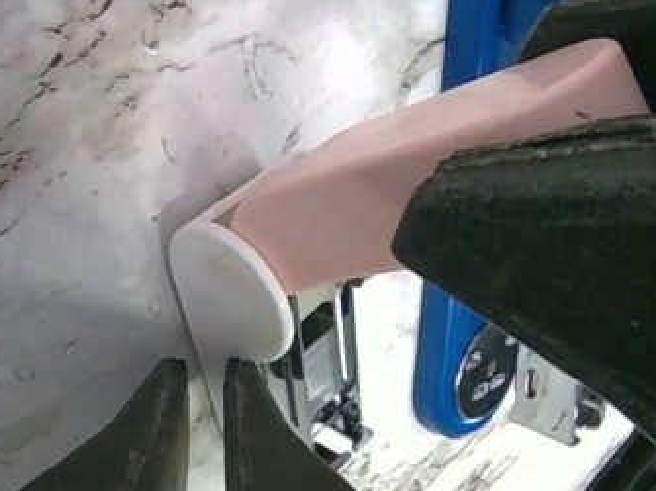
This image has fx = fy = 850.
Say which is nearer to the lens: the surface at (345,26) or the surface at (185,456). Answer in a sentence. In the comparison between the surface at (345,26) and the surface at (185,456), the closer to the camera is the surface at (185,456).
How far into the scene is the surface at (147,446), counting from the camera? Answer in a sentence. In this image, the depth of the surface at (147,446) is roughly 0.098 m.
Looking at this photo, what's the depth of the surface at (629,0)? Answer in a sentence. The depth of the surface at (629,0) is 0.097 m.
